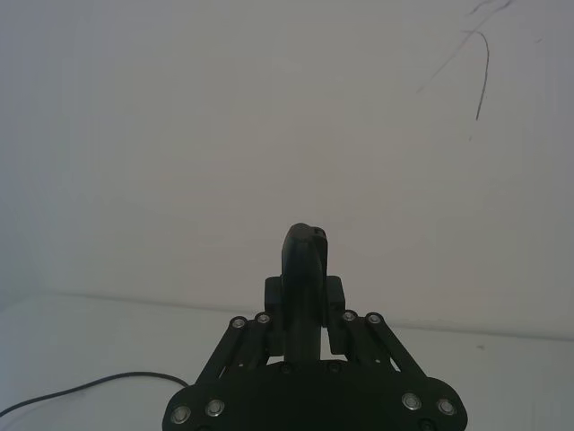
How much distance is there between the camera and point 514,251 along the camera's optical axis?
437mm

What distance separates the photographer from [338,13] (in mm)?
385

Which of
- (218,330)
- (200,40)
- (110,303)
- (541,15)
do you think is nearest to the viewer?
(541,15)

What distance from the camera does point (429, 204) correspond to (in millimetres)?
439

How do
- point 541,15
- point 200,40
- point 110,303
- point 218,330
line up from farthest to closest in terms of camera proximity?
point 110,303, point 218,330, point 200,40, point 541,15

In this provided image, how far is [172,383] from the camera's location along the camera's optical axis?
40.5cm

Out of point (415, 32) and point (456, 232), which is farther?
point (456, 232)

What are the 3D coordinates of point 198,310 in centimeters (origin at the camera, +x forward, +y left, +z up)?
(54.9, 13.5, -14.7)

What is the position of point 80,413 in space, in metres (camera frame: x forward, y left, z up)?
(0.374, 0.220, -0.211)

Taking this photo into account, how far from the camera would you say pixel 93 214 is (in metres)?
0.541

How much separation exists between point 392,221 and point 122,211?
1.282 feet

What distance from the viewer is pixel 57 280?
1.980ft

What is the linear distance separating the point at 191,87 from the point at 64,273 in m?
0.393

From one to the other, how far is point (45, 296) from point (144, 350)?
28.0cm

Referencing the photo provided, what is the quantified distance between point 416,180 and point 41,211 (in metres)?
0.569

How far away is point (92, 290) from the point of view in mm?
594

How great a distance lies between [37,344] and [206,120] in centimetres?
39.3

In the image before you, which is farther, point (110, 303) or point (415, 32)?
point (110, 303)

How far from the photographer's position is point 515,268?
0.444m

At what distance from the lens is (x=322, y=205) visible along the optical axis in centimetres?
46.6

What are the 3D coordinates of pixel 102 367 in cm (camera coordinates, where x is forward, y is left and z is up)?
(44.0, 23.0, -19.1)

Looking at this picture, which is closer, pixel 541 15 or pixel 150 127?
pixel 541 15

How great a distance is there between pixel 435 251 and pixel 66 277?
58.7 cm
